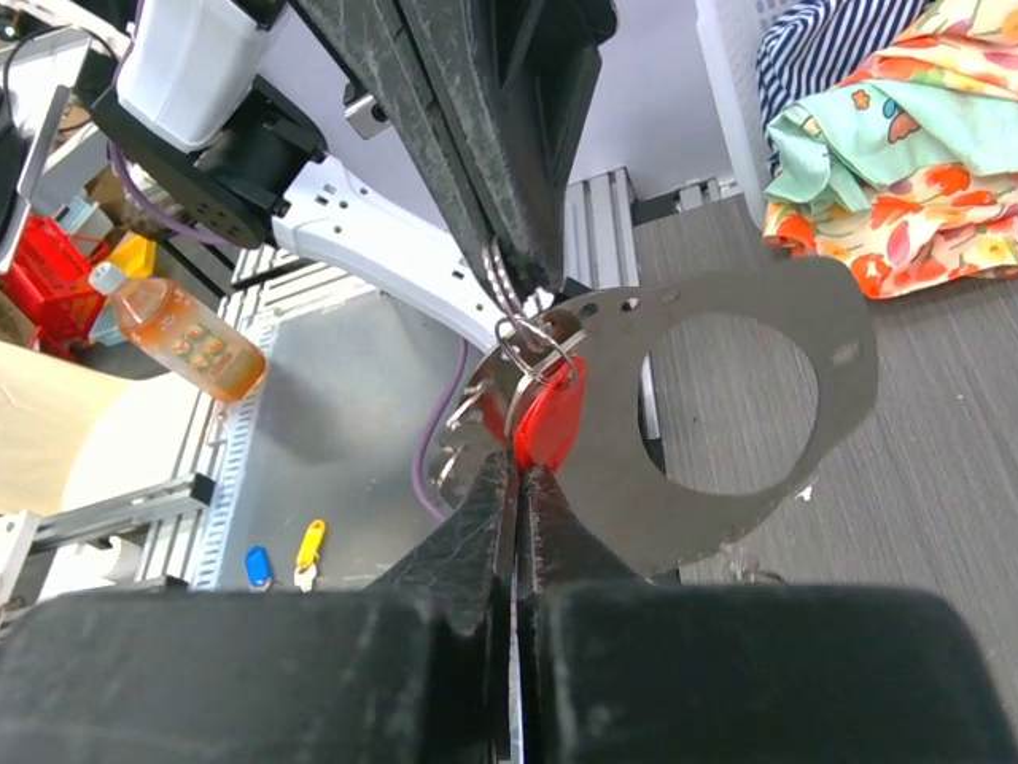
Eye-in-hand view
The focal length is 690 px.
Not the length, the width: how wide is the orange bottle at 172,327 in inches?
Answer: approx. 2.9 inches
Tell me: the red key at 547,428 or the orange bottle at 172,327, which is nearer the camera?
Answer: the red key
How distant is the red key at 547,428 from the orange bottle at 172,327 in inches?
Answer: approx. 27.7 inches
